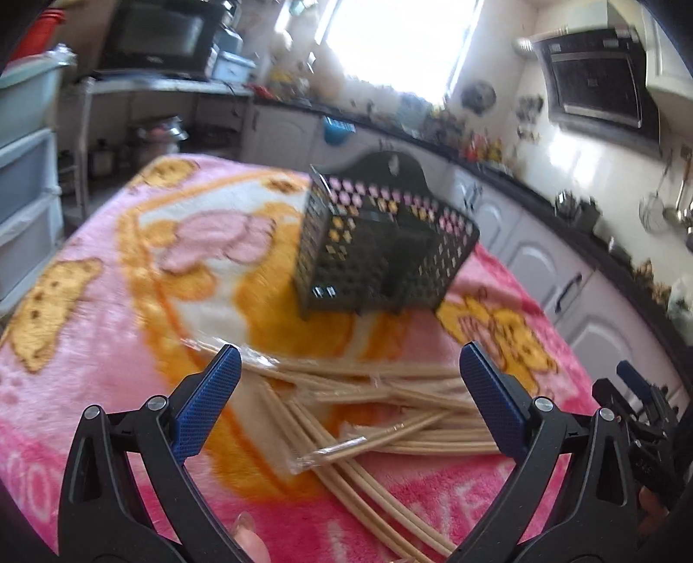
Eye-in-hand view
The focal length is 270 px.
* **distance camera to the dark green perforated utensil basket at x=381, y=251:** 23.6 cm
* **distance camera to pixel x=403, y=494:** 13.4 cm
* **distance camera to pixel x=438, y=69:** 161.3 cm
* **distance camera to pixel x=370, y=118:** 167.4 cm
